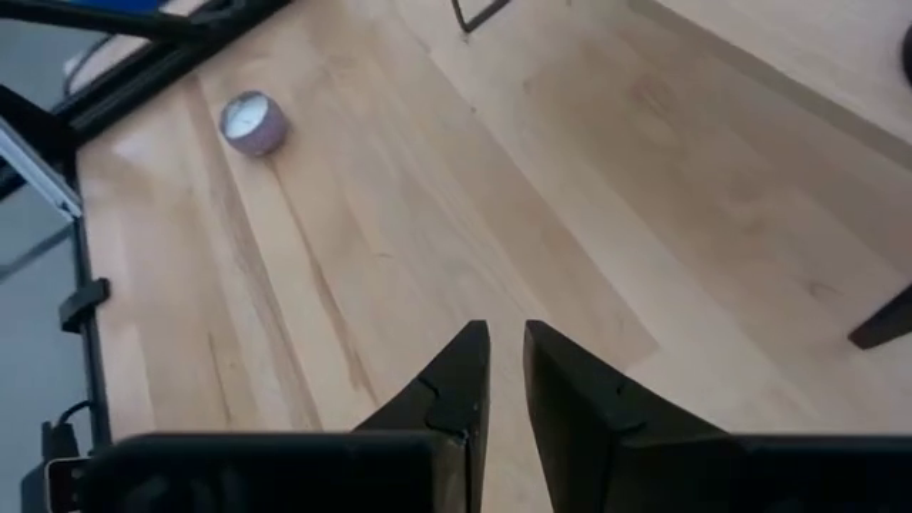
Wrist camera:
To get the tool pointing straight at the small speckled bowl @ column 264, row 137, which way do I go and by how much?
[A] right: 20.1 cm, up: 0.8 cm [B] left: 20.1 cm, up: 0.8 cm
[B] left: 20.1 cm, up: 0.8 cm
How far does the hand need to go straight ahead to be even with the small speckled bowl?
[A] 19.2 cm [B] 36.6 cm
[B] 36.6 cm
